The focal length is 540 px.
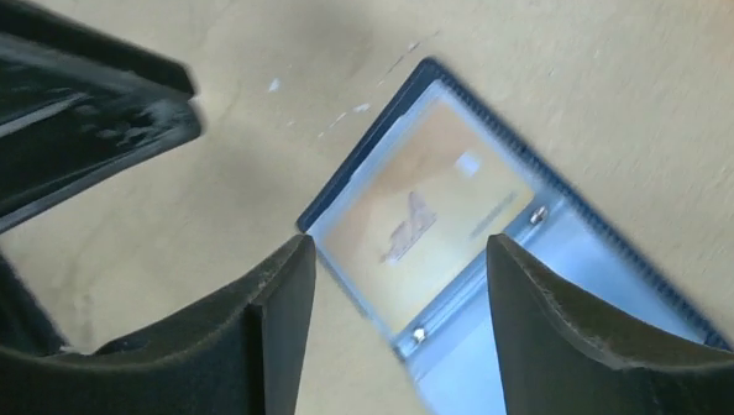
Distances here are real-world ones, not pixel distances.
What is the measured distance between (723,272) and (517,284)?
0.367ft

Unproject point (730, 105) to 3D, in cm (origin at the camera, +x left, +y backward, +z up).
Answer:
(-12.2, -16.9, 3.4)

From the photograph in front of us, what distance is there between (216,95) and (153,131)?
13.4cm

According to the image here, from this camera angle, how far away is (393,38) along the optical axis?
9.34 inches

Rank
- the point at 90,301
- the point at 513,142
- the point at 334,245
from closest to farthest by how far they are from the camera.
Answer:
the point at 513,142 → the point at 334,245 → the point at 90,301

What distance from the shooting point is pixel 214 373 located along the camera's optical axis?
0.235 ft

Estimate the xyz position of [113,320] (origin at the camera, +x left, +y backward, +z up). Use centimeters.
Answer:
(15.6, -34.3, -6.9)

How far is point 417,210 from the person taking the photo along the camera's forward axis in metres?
0.230

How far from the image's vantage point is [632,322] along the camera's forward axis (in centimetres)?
8.3

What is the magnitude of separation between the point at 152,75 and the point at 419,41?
0.355 feet

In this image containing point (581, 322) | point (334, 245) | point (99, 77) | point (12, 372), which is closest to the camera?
point (12, 372)

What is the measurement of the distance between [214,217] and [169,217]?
35 mm

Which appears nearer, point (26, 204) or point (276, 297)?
point (276, 297)

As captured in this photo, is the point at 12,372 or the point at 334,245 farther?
the point at 334,245

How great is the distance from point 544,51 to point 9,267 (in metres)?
0.398

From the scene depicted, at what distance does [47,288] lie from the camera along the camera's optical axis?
0.380 metres

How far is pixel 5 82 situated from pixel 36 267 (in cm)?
28.4

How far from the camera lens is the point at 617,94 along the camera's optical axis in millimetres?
188

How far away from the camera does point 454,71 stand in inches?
8.74

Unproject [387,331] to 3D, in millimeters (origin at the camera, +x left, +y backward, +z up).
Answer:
(-9, -239, -55)

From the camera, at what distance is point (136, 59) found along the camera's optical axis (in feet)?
0.650

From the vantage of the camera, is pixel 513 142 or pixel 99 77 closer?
pixel 99 77

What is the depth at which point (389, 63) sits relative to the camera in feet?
0.782
